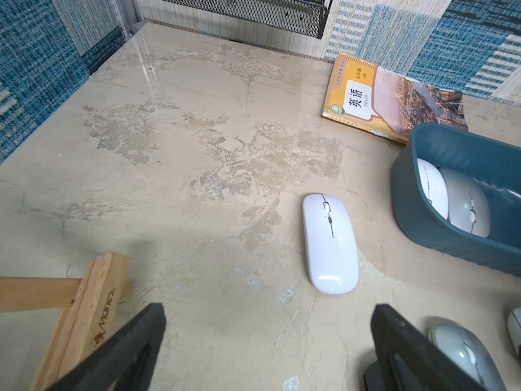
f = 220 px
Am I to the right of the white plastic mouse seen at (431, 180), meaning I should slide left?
nope

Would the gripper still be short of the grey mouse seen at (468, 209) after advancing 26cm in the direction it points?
nope

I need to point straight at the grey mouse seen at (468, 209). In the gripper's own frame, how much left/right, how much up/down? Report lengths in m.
0.257m right, 0.062m down

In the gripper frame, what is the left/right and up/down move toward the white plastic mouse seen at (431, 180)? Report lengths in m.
0.215m right, 0.033m down

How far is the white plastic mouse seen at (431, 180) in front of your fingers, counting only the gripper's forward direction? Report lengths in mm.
202mm

